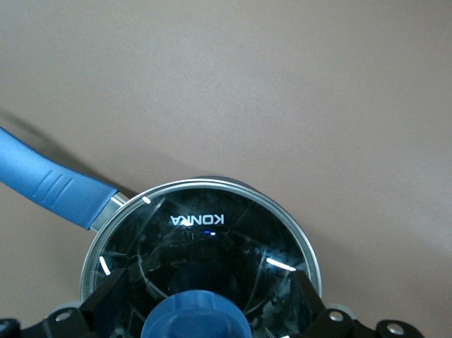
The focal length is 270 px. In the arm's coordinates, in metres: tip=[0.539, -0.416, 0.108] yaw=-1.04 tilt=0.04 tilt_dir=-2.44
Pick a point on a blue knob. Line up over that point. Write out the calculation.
Blue knob: pixel (195, 317)
Spot straight below the gripper: (213, 255)
Offset right in the image ≈ -0.008 m
Offset up in the image ≈ -0.015 m
Image right, in the arm's axes = (cos(yaw), sin(yaw)) = (cos(-1.04), sin(-1.04)) = (0.506, -0.862)
Image up, in the arm's axes = (-sin(yaw), cos(yaw)) = (0.862, 0.506)
Move = offset right · image right + offset up · image up = -0.008 · (0.506, -0.862) + (-0.015) · (0.862, 0.506) = (-0.017, -0.001) m
Target = tip + move = (0.539, -0.416) + (-0.017, -0.001) = (0.522, -0.417) m
Distance to move = √((-0.017)² + (-0.001)²) = 0.017 m
Already lined up (within 0.02 m)? 0.017 < 0.02, so yes
